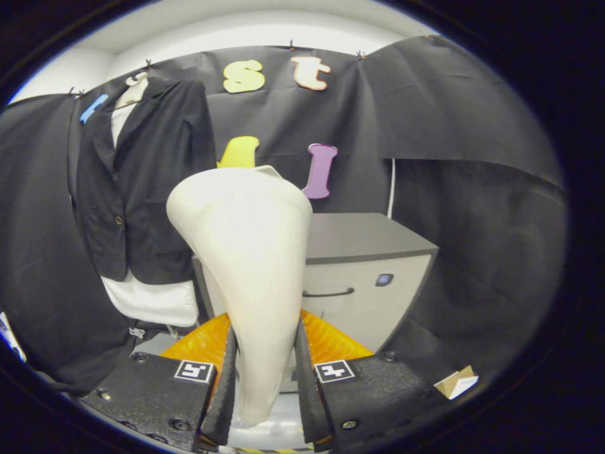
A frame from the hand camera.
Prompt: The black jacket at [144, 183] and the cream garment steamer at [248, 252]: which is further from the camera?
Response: It would be the black jacket.

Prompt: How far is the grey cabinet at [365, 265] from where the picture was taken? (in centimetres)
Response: It's roughly 37.9 cm from the lens.

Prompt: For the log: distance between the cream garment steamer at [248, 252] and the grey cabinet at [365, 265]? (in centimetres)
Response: I get 31.0 cm.

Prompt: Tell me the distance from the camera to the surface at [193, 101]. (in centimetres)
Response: Roughly 34.1 cm.

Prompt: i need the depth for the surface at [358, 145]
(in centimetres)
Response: The camera is 91.6 cm from the surface at [358, 145].

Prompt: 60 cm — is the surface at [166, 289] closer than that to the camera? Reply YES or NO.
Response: YES

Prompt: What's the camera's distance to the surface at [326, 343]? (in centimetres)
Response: 9.3 cm.

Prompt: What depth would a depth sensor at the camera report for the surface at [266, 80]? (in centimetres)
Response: I'd say 70.2 cm.

